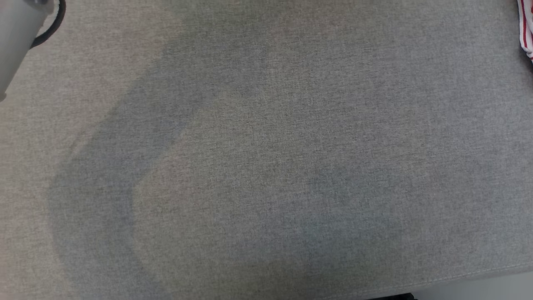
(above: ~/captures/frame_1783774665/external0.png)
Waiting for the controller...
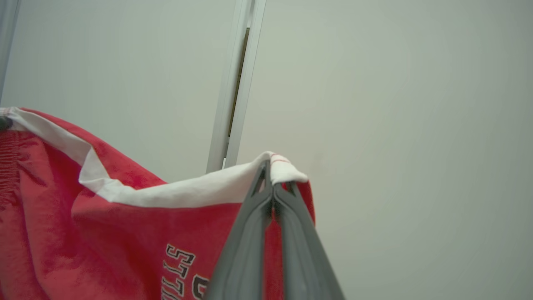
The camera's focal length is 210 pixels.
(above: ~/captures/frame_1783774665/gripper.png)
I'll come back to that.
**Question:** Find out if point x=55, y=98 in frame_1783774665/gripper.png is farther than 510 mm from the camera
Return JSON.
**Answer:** {"answer": true}

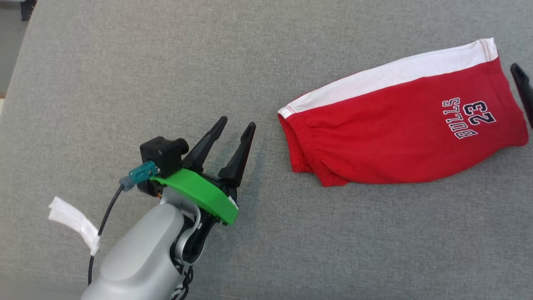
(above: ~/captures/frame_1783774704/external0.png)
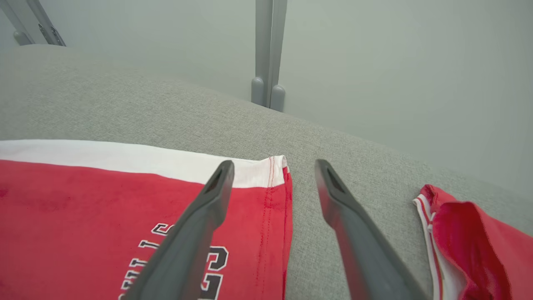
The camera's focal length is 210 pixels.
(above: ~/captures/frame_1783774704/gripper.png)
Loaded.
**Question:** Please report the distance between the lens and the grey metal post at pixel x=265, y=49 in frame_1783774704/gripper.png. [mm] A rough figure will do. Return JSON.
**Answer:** {"answer_mm": 535}

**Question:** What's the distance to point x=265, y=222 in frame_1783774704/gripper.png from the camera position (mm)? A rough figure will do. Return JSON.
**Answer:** {"answer_mm": 171}

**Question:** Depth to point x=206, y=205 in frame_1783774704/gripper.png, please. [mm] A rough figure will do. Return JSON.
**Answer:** {"answer_mm": 79}

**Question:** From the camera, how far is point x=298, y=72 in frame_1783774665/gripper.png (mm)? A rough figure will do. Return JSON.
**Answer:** {"answer_mm": 495}

